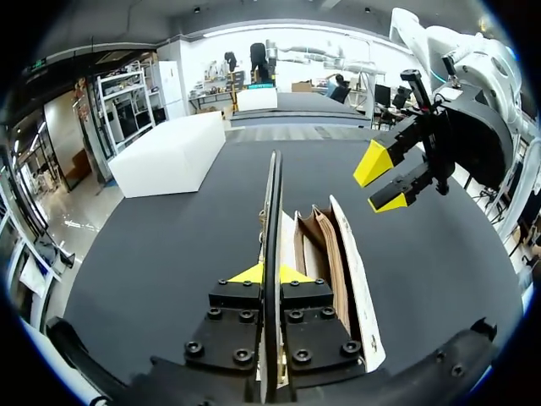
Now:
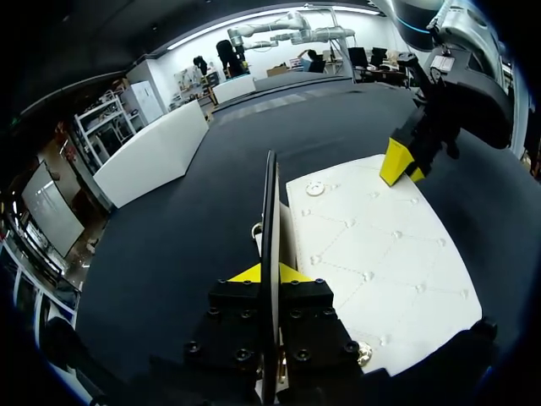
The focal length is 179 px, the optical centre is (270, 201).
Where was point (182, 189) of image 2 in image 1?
[193, 205]
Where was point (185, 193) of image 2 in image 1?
[196, 210]
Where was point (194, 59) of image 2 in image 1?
[226, 54]
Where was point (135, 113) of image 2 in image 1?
[155, 91]
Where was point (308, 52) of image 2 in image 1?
[337, 76]
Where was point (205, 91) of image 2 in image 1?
[228, 88]
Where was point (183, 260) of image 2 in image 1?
[190, 275]
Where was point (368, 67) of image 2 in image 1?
[390, 108]
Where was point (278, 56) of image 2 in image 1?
[307, 72]
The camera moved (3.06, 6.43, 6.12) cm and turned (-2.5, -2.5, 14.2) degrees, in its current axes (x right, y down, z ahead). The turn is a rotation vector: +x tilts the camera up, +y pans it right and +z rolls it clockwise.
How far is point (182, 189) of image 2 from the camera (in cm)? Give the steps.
Same point in image 1: (193, 205)
Lens distortion: too large to triangulate
Estimated depth ≈ 37.3 cm
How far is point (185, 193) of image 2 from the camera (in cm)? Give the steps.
Same point in image 1: (196, 210)
Lens distortion: too large to triangulate
Estimated depth ≈ 35.9 cm
